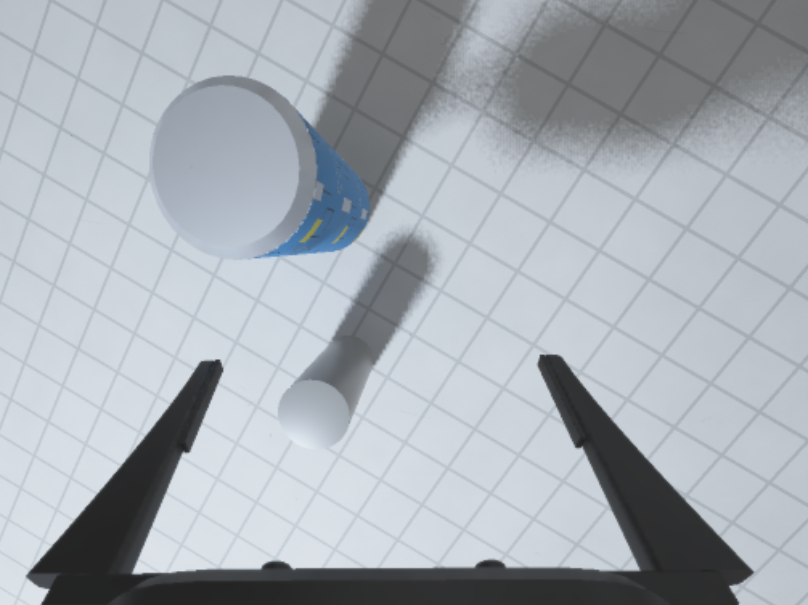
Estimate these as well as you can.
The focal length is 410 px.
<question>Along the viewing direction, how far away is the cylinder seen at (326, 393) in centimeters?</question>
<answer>About 17.8 centimeters from the camera.</answer>
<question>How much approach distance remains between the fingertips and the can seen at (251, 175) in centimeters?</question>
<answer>2.5 centimeters.</answer>
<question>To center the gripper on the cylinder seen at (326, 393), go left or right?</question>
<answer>Left, as far as I can tell.</answer>
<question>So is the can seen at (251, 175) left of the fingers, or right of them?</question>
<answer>I'd say left.</answer>
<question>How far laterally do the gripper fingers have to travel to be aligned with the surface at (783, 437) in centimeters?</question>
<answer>That's 23.9 centimeters to the right.</answer>
